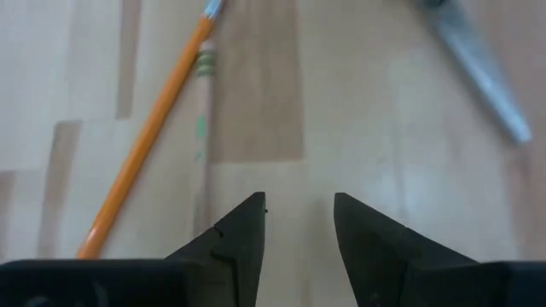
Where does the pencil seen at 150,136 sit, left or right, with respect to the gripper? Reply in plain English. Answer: Measured against the claw, the pencil seen at 150,136 lies left.
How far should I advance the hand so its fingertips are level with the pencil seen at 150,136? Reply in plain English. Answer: In the pointing direction, the distance still to close between the jaws and the pencil seen at 150,136 is 3.9 centimetres.
